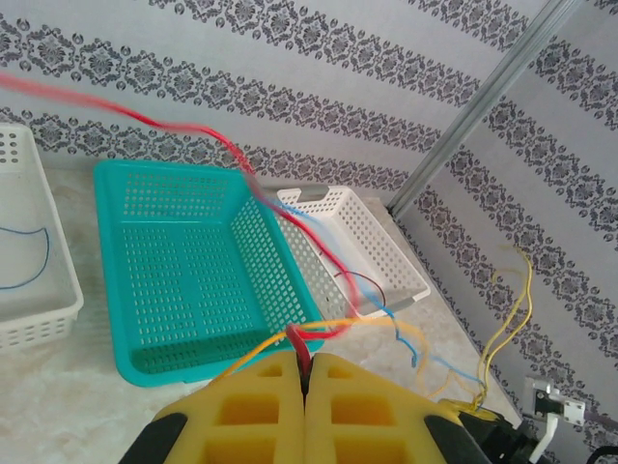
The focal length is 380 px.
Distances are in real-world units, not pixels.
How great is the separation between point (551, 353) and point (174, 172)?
783mm

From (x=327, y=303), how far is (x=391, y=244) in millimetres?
212

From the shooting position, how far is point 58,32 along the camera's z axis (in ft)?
1.629

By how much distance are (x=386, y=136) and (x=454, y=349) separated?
0.481m

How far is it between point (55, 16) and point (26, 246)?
30.5 centimetres

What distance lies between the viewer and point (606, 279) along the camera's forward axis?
0.667 m

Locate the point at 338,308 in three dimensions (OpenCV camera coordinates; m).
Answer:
(0.060, 0.122, 0.633)

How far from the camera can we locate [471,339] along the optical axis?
88.1 cm

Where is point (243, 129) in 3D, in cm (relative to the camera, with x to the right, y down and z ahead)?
(-11.1, -20.0, 71.7)

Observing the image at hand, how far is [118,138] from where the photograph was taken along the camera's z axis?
0.640 metres

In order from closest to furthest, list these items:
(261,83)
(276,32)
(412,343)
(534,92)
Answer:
(276,32), (261,83), (412,343), (534,92)

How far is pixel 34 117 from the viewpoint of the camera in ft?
1.859

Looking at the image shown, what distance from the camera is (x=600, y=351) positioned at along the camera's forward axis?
2.209ft

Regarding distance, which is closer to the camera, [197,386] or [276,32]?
[197,386]

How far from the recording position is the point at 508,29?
752 millimetres

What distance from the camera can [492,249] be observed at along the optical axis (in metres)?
0.846

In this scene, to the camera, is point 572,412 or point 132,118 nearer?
point 572,412

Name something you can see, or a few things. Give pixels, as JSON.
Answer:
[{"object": "red cable", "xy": [301, 340]}, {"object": "thin blue cable", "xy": [453, 367]}]
